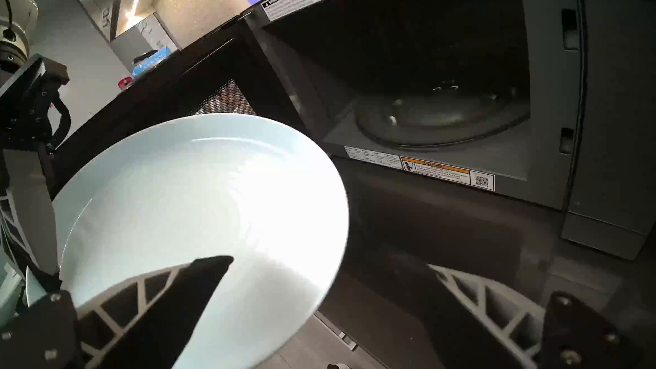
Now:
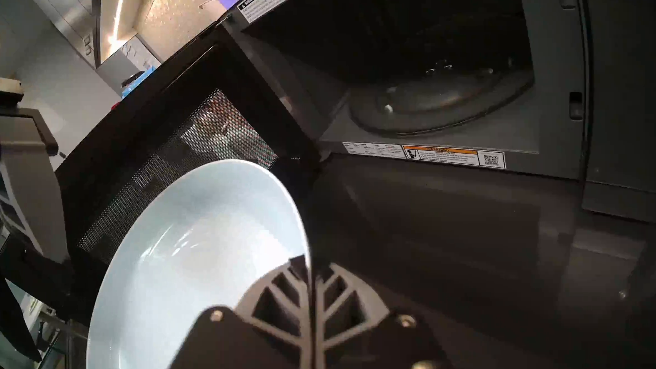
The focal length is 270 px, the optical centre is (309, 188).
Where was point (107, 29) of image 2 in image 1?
[126, 4]
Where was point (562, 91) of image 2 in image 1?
[555, 125]
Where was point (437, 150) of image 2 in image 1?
[433, 165]
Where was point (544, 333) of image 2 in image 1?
hidden
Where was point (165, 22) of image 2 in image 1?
[184, 5]
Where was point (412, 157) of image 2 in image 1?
[409, 169]
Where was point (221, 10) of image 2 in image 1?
[244, 3]
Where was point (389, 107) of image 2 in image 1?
[393, 118]
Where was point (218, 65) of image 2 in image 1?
[235, 57]
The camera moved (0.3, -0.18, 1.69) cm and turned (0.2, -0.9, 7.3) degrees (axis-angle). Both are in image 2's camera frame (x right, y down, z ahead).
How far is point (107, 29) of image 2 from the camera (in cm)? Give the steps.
Same point in image 1: (126, 4)
Lens distortion: too large to triangulate
Depth by eye: about 105.2 cm
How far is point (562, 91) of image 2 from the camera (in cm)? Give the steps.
Same point in image 1: (555, 125)
Lens distortion: too large to triangulate
Depth by eye: about 18.4 cm
